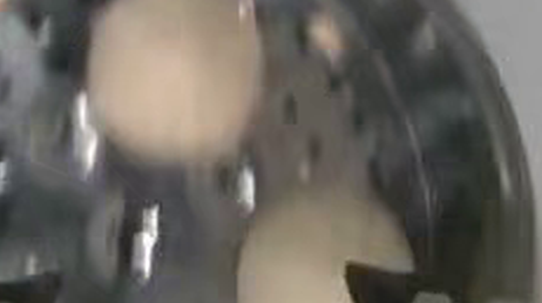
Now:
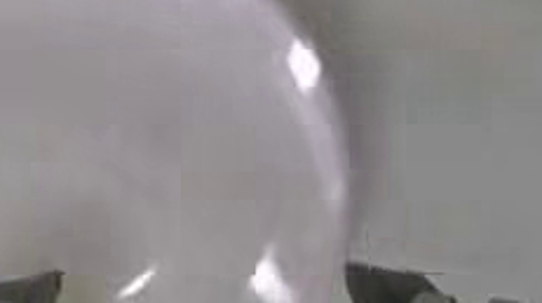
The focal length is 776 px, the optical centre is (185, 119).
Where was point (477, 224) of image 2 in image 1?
out of view
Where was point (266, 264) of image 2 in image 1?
out of view
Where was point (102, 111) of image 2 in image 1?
out of view
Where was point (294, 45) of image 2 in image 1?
out of view
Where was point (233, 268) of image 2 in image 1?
out of view
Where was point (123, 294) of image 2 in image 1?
out of view
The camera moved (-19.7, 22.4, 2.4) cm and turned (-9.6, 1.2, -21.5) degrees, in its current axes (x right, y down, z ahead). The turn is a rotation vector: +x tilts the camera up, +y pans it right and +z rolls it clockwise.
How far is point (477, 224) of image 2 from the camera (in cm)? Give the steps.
Same point in image 1: out of view, so can't triangulate
Estimated depth ≈ 50.5 cm
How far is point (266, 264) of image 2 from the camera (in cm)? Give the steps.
Same point in image 1: out of view, so can't triangulate
Estimated depth ≈ 46.9 cm
